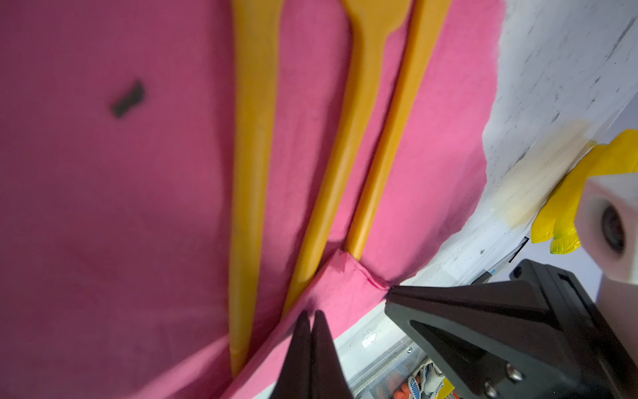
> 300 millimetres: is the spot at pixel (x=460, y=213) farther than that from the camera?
Nope
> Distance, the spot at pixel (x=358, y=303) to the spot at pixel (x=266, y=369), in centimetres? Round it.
5 centimetres or so.
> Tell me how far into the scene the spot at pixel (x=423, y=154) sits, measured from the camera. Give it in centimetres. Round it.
Close to 8 centimetres.
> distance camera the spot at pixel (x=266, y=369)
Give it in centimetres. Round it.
It's about 9 centimetres away.
